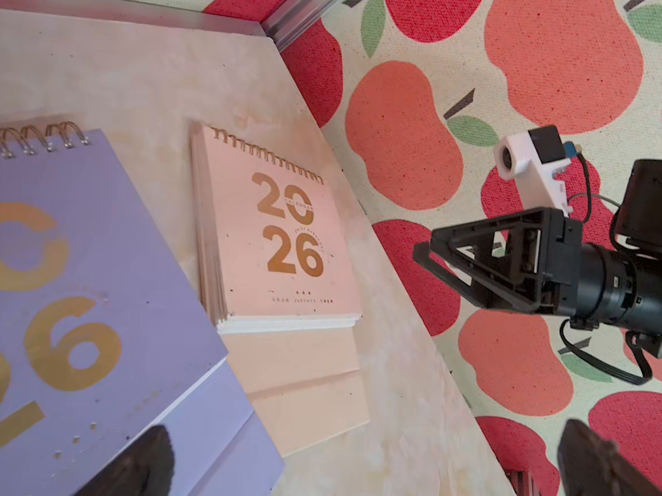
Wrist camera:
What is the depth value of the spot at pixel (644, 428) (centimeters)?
50.5
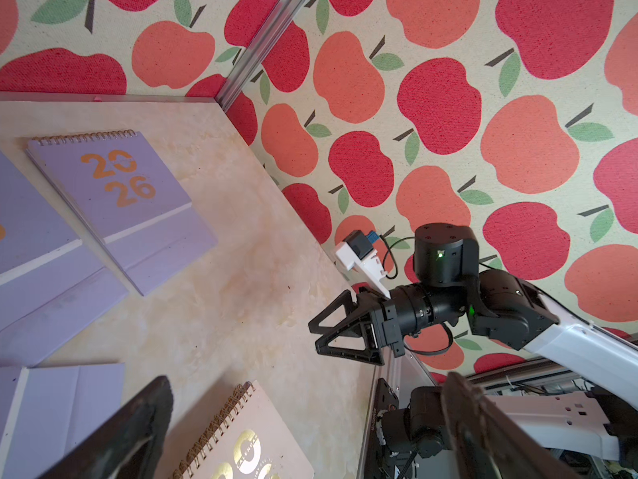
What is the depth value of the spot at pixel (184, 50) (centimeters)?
49.8
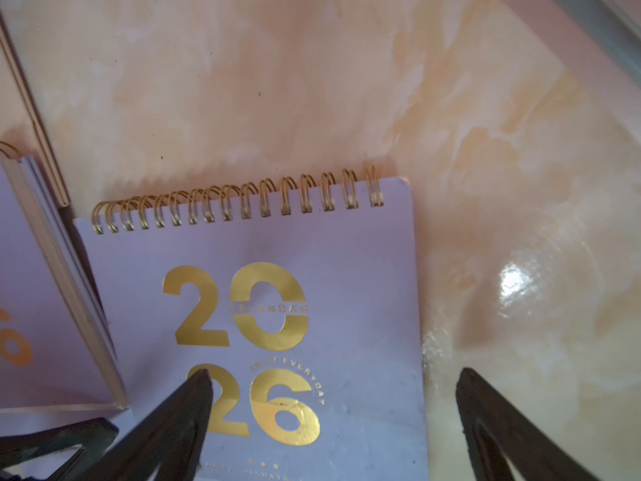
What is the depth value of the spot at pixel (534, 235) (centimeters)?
9.1
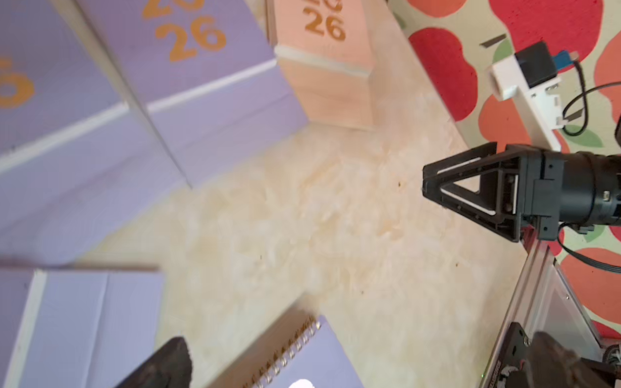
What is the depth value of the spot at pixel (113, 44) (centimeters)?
30.5
